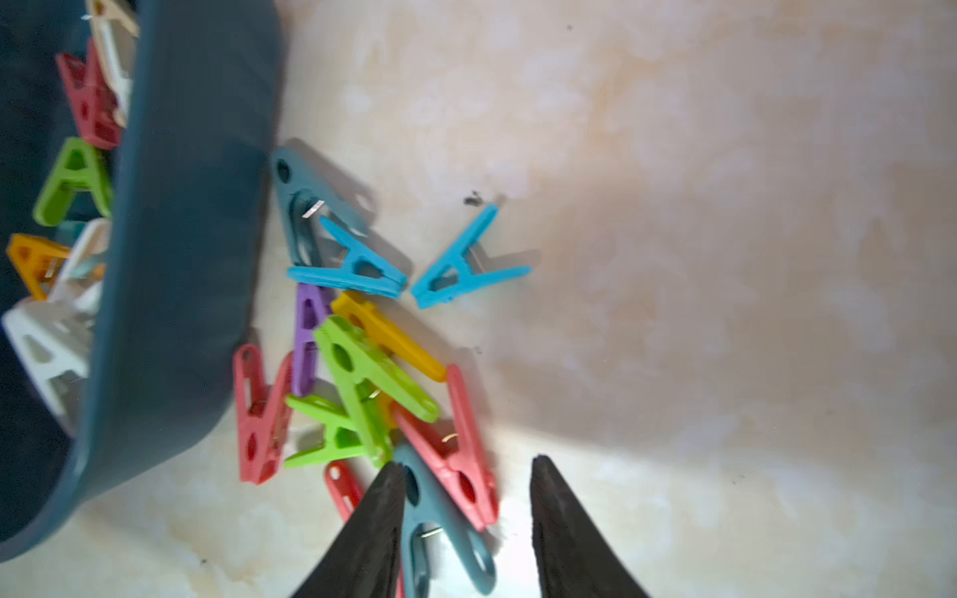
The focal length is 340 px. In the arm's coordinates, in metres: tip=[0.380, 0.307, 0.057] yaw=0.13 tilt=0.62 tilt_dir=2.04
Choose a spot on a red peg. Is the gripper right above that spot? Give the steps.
Red peg: pixel (464, 466)
Spot straight below the gripper: (496, 437)
Error right in the picture ≈ -0.010 m
Error up in the picture ≈ -0.007 m
Picture right, in the arm's axes = (cos(yaw), sin(yaw)) = (cos(0.13), sin(0.13)) = (0.992, 0.130)
Picture up, in the arm's axes = (-sin(yaw), cos(yaw)) = (-0.130, 0.992)
Move = error right · picture right + error up · picture up = -0.010 · (0.992, 0.130) + (-0.007) · (-0.130, 0.992) = (-0.009, -0.008) m
New position = tip + move = (0.380, 0.307) + (-0.009, -0.008) = (0.371, 0.299) m
Length of the move = √((-0.009)² + (-0.008)²) = 0.012 m
Lined up (within 0.02 m)? 0.012 < 0.02, so yes
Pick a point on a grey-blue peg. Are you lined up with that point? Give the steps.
Grey-blue peg: pixel (440, 522)
Spot straight below the gripper: (496, 437)
Error right in the picture ≈ -0.019 m
Error up in the picture ≈ -0.027 m
Picture right, in the arm's axes = (cos(yaw), sin(yaw)) = (cos(0.13), sin(0.13)) = (0.992, 0.130)
Picture up, in the arm's axes = (-sin(yaw), cos(yaw)) = (-0.130, 0.992)
Move = error right · picture right + error up · picture up = -0.019 · (0.992, 0.130) + (-0.027) · (-0.130, 0.992) = (-0.015, -0.029) m
New position = tip + move = (0.380, 0.307) + (-0.015, -0.029) = (0.365, 0.278) m
Length of the move = √((-0.015)² + (-0.029)²) = 0.033 m
Lined up (within 0.02 m)? 0.033 ≥ 0.02, so no
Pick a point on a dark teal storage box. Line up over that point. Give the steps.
Dark teal storage box: pixel (191, 248)
Spot straight below the gripper: (496, 437)
Error right in the picture ≈ -0.102 m
Error up in the picture ≈ 0.067 m
Picture right, in the arm's axes = (cos(yaw), sin(yaw)) = (cos(0.13), sin(0.13)) = (0.992, 0.130)
Picture up, in the arm's axes = (-sin(yaw), cos(yaw)) = (-0.130, 0.992)
Move = error right · picture right + error up · picture up = -0.102 · (0.992, 0.130) + 0.067 · (-0.130, 0.992) = (-0.110, 0.053) m
New position = tip + move = (0.380, 0.307) + (-0.110, 0.053) = (0.270, 0.360) m
Length of the move = √((-0.110)² + 0.053²) = 0.122 m
Lined up before moving (within 0.02 m)? 0.122 ≥ 0.02, so no
